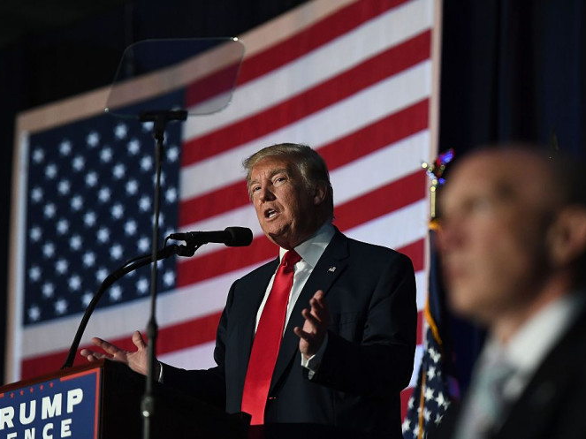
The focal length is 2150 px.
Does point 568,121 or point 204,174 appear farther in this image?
point 204,174

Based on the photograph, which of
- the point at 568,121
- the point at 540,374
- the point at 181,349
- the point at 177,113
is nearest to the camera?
the point at 540,374

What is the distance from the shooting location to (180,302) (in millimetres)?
13292

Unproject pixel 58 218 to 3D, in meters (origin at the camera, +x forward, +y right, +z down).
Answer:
(14.59, -1.59, -0.01)

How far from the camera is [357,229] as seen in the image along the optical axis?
11468mm

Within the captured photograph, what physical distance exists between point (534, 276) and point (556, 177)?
0.12 meters

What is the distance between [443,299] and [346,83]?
2.83m

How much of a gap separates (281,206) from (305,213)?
0.08 metres

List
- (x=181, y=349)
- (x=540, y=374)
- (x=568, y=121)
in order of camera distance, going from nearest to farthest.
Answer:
(x=540, y=374)
(x=568, y=121)
(x=181, y=349)

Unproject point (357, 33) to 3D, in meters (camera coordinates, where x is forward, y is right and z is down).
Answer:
(12.01, 0.36, -1.04)

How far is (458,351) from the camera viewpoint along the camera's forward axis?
10.2 metres

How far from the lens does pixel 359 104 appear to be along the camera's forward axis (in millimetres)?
11843

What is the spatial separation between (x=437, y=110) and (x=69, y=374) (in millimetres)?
5571

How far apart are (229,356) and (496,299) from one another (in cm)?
394

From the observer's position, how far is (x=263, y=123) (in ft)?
42.5

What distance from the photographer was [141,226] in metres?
14.0

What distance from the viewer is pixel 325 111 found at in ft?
40.0

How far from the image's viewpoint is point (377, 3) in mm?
11834

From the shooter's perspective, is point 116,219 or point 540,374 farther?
point 116,219

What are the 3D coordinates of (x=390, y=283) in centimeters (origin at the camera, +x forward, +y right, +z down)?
(616, 28, 18)

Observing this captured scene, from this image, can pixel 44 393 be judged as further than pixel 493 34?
No

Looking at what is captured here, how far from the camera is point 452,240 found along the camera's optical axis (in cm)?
266

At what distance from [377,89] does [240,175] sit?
5.55ft
